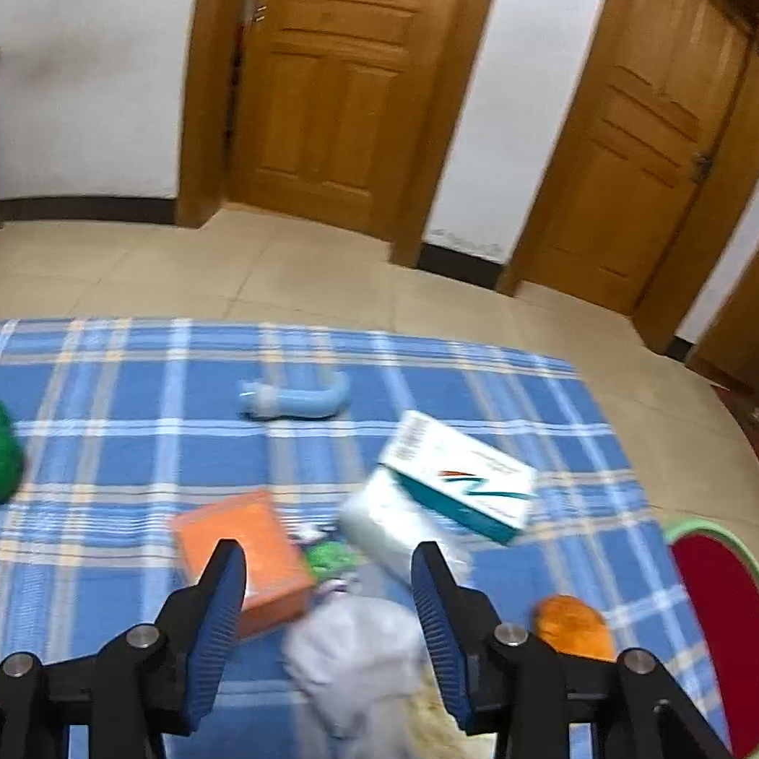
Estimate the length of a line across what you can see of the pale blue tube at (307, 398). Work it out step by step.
Physical span ~ 6.9 cm
Endpoints: (241, 407), (351, 393)
Span in pixels = sqrt((351 - 241)**2 + (407 - 393)**2) = 111 px
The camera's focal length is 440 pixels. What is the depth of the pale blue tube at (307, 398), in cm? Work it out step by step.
Distance = focal length * physical span / span in pixels = 440 * 6.9 / 111 = 27.4 cm
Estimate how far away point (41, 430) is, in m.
0.231
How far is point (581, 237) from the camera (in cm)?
162.5
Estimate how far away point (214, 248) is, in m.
1.507
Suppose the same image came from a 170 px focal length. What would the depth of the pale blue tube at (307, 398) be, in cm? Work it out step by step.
Distance = focal length * physical span / span in pixels = 170 * 6.9 / 111 = 10.6 cm
